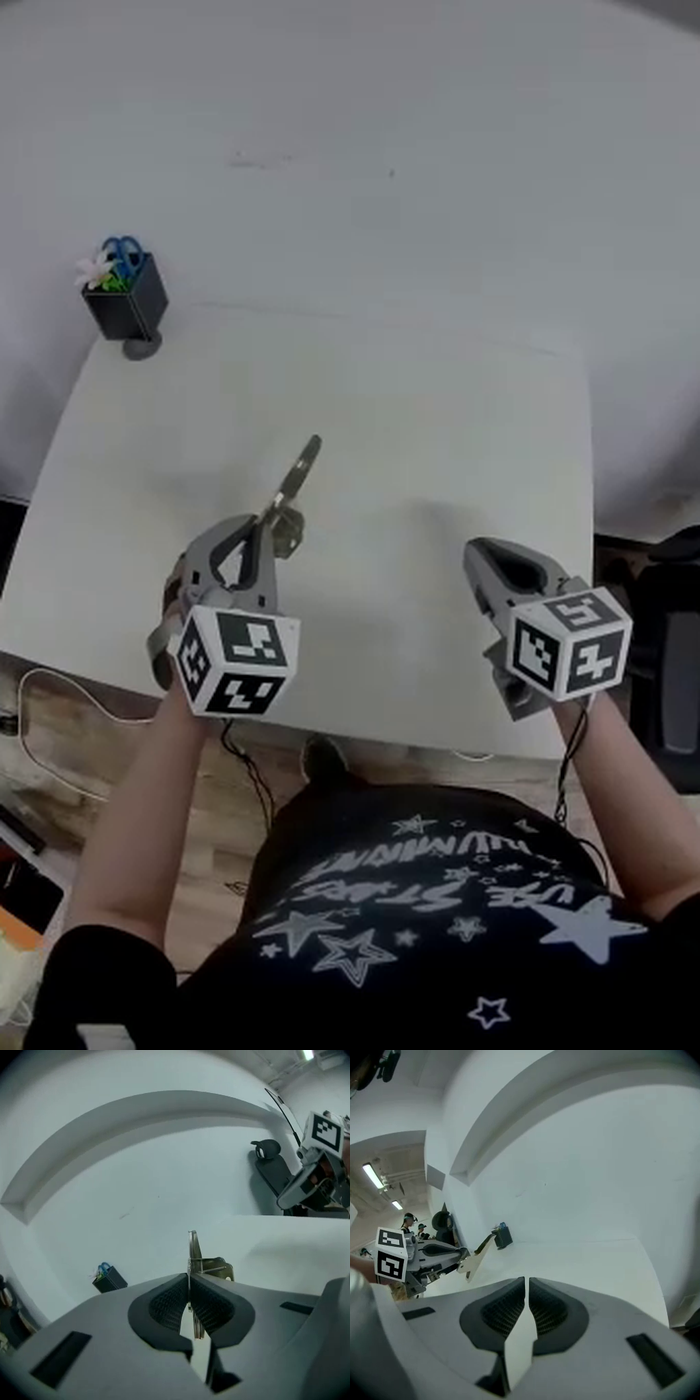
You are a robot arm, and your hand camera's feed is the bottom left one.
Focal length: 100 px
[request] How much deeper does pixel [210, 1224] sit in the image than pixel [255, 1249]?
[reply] 301 millimeters
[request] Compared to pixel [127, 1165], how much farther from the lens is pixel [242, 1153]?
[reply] 163 millimeters
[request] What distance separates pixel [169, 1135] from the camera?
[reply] 478 millimeters
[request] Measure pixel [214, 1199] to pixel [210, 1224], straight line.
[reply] 151 millimeters
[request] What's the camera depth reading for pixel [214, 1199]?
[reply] 563 millimeters
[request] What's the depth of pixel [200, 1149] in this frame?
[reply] 526 millimeters
